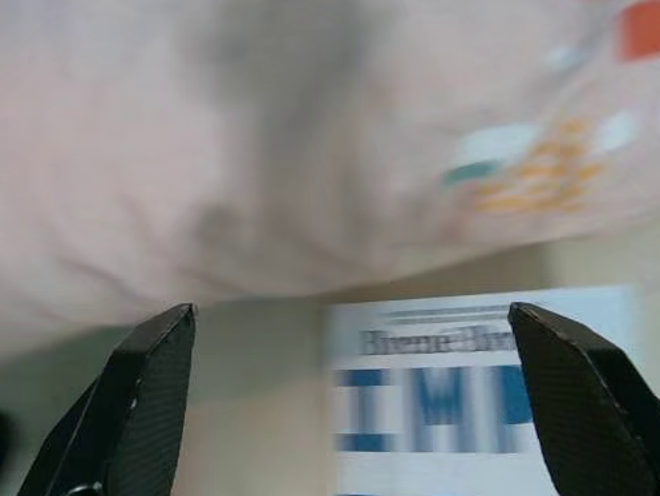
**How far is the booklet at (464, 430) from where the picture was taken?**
~0.238 m

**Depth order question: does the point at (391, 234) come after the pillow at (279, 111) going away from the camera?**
Yes

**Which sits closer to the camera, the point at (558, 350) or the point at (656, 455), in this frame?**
The point at (656, 455)

